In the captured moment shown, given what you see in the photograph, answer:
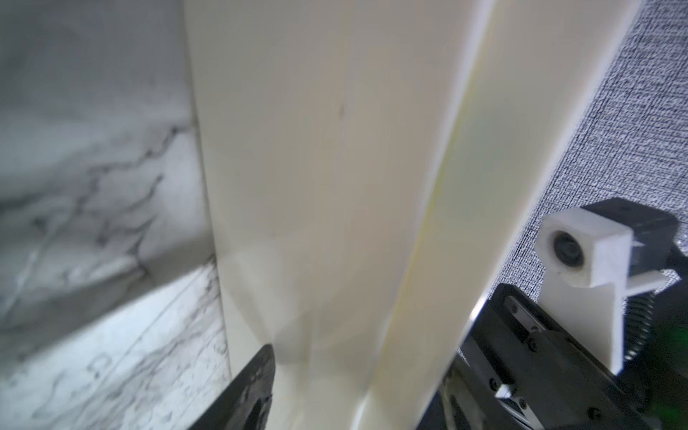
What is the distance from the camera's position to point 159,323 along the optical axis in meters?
0.089

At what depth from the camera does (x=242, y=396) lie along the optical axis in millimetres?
70

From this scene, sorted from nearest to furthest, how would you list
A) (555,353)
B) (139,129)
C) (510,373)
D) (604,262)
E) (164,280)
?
(139,129) → (164,280) → (604,262) → (555,353) → (510,373)

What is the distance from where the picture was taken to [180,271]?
0.088 meters

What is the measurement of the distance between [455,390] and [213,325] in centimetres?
10.3

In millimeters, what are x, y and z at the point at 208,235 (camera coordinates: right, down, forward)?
(-55, 6, 92)

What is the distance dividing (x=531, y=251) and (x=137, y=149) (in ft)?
1.996

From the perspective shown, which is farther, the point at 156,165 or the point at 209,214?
the point at 209,214

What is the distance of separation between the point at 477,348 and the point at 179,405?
19.0 centimetres

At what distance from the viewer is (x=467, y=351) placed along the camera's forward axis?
0.620ft

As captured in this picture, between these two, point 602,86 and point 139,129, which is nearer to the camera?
point 139,129

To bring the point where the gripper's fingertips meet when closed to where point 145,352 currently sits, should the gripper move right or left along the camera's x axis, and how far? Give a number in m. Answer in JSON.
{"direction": "left", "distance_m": 0.076}

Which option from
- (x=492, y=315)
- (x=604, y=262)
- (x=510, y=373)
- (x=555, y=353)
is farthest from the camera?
(x=492, y=315)

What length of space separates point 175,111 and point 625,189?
1.888 ft

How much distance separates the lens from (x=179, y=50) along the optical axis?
0.209 ft

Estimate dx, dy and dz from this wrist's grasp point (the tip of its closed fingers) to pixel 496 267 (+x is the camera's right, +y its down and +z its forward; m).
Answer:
(0.035, -0.040, -0.038)

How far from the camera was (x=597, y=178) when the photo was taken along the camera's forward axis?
390 mm

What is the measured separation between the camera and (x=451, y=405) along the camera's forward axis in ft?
0.276

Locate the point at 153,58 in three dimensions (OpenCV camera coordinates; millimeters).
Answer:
(-50, -38, 60)

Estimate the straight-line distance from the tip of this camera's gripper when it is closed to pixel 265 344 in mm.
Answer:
37

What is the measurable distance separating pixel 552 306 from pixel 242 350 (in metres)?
0.184

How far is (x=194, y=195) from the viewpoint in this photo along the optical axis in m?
0.082

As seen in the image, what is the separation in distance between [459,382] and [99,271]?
113mm

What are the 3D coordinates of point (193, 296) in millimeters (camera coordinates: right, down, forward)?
(-64, 29, 97)

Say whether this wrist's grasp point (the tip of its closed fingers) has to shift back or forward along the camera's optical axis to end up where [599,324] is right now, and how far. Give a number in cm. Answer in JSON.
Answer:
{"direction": "forward", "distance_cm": 2.9}

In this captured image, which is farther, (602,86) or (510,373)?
(602,86)

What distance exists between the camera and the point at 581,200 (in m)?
0.412
